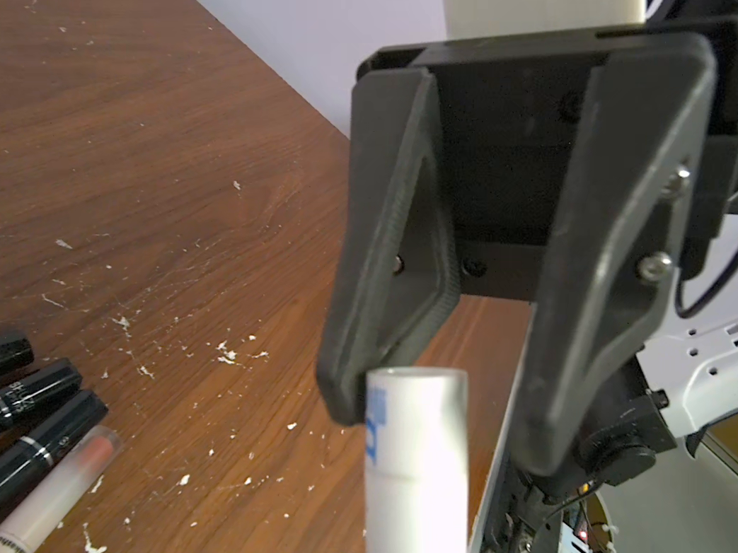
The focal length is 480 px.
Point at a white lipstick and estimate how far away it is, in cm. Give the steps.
Location: (413, 450)
Edges: (365, 527), (467, 527)
Size in pixels = 467 - 365 = 102 px
True size ≈ 1.8 cm
Distance = focal length * true size / size in pixels = 480 * 1.8 / 102 = 8.5 cm
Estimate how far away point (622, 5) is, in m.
0.110
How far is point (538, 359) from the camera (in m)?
0.075
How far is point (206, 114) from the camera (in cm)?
49.7
